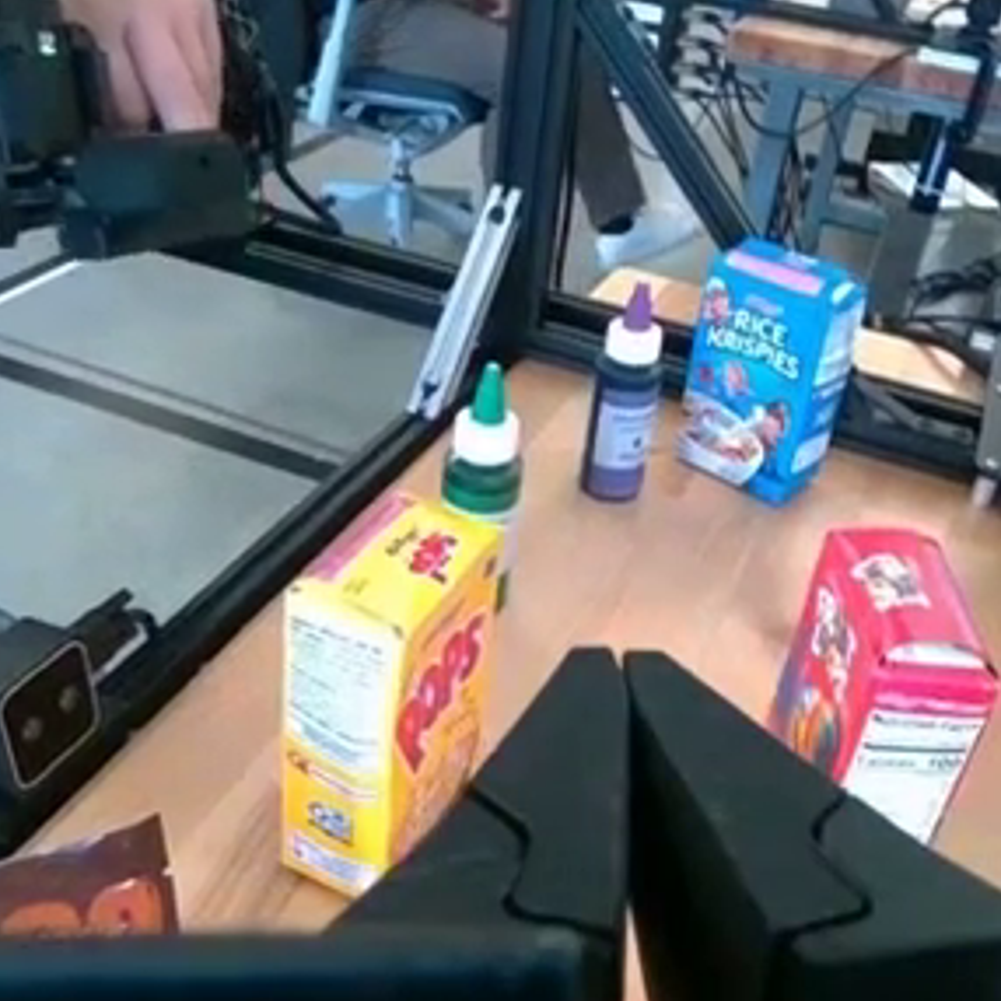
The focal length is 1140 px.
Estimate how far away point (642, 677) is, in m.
0.10
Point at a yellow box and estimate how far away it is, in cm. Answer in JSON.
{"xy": [390, 607], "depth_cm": 33.3}
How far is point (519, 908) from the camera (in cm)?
6.0
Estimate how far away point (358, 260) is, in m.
0.81
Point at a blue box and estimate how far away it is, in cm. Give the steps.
Pixel: (785, 302)
Opposite edges: (734, 481), (798, 256)
Apparent size = √((798 − 734)² + (481 − 256)²) = 234 px
Physical size ≈ 12.8 cm
Distance = focal length × physical size / apparent size = 1140 × 12.8 / 234 = 62.4 cm
